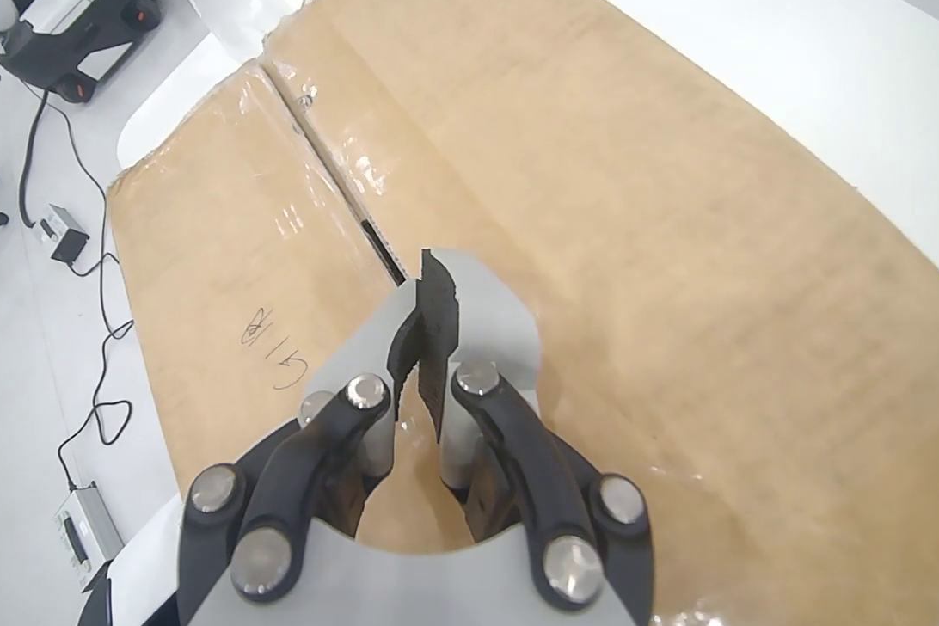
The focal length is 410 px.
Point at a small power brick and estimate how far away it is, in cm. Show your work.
Position in the image: (58, 230)
Edge pixels: (50, 253), (72, 216)
Span in the image = √((72 - 50)² + (253 - 216)²) = 43 px
Actual span ≈ 14.7 cm
Depth = focal length × actual span / span in the image = 410 × 14.7 / 43 = 140.2 cm
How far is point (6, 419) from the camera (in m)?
1.362
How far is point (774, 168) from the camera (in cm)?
10.8
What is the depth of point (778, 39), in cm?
27.1
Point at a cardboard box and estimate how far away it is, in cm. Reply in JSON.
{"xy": [749, 346], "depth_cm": 10.3}
